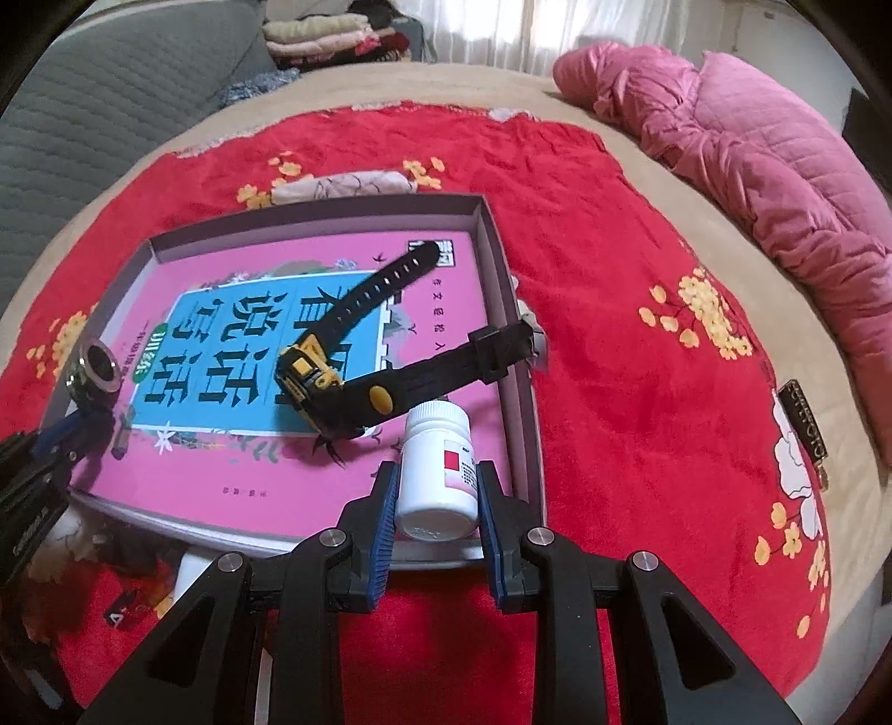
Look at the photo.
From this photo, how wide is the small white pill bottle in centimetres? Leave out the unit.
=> 2.4
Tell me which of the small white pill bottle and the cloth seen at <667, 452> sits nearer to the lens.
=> small white pill bottle
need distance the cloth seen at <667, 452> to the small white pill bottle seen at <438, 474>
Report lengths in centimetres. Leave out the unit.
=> 14.0
